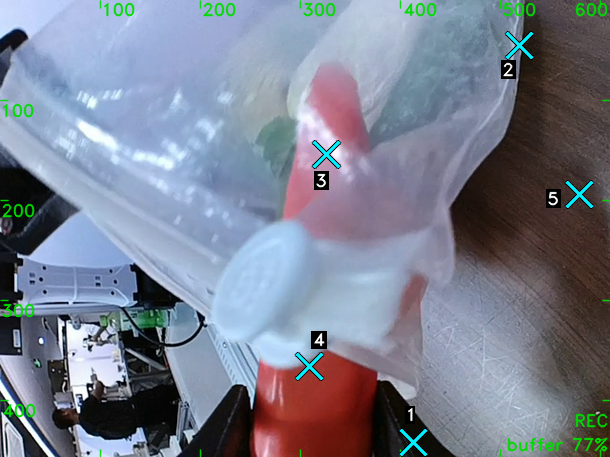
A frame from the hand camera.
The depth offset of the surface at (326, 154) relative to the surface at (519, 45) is -6.5cm.
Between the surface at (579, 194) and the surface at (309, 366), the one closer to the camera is the surface at (309, 366).
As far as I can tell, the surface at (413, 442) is 5.8cm from the camera.
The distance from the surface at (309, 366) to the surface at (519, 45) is 21.6cm.
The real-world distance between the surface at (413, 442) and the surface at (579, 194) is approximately 16.6cm.
